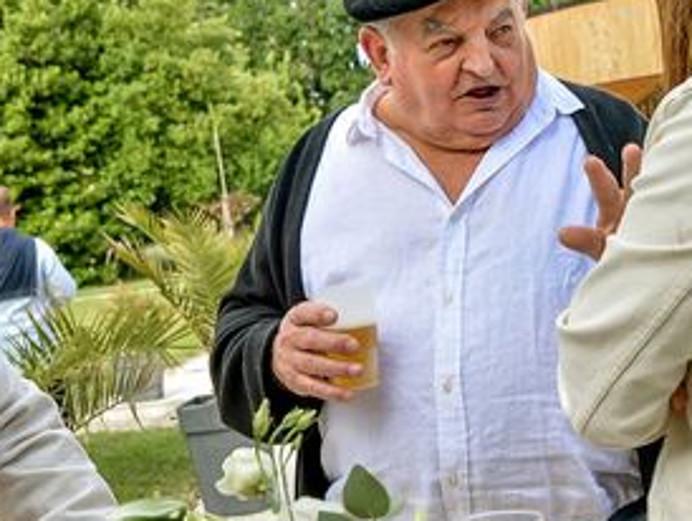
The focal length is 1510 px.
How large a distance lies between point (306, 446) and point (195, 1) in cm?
3354

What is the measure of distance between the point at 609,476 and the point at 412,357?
1.22 ft

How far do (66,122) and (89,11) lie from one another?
231cm

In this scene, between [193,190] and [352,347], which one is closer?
[352,347]

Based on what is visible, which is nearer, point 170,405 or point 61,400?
point 61,400

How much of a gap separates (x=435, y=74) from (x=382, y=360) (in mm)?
488

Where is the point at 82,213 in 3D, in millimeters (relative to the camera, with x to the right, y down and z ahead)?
(-5350, -948, 30643)

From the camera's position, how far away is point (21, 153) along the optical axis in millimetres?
30059

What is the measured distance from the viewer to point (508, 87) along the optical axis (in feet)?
8.52

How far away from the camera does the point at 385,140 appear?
8.75 feet

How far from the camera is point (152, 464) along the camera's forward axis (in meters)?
10.3

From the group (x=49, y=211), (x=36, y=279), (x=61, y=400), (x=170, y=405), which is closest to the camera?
(x=61, y=400)

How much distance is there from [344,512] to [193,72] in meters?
30.3

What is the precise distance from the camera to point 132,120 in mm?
30590

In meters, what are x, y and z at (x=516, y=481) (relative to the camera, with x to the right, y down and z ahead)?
(0.27, 0.35, 2.41)

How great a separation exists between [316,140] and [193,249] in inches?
171

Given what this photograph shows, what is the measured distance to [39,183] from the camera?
3042 cm

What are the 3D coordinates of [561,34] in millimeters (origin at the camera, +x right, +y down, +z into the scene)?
(2102, -2194, 15175)

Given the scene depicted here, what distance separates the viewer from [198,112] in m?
31.6

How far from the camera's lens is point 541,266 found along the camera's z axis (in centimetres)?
249

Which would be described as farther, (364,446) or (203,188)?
(203,188)

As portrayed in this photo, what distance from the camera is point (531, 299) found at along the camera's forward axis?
2477mm

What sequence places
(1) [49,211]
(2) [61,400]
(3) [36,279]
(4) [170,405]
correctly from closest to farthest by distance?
(2) [61,400] < (3) [36,279] < (4) [170,405] < (1) [49,211]
